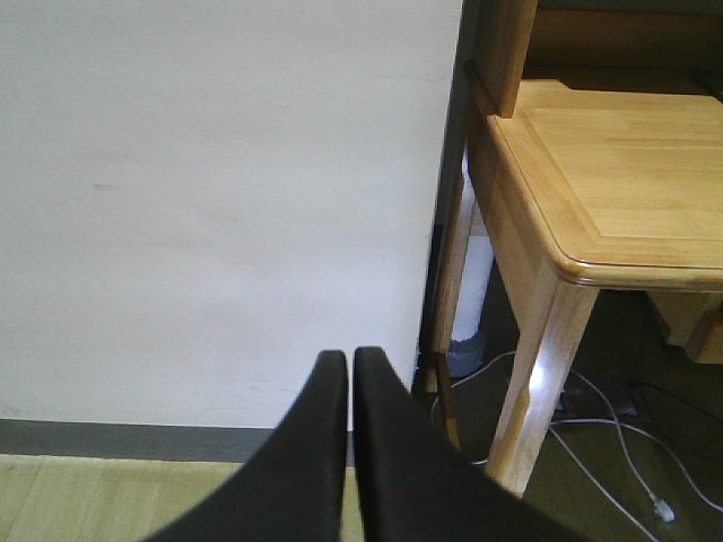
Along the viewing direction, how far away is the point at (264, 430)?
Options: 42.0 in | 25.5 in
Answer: 42.0 in
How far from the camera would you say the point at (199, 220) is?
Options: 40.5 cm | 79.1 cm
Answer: 79.1 cm
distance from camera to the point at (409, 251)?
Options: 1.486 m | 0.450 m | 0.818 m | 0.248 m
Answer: 0.818 m
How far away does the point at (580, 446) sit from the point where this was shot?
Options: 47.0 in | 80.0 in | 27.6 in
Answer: 47.0 in
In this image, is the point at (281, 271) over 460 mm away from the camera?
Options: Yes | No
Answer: Yes
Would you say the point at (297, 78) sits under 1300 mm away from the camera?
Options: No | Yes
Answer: Yes
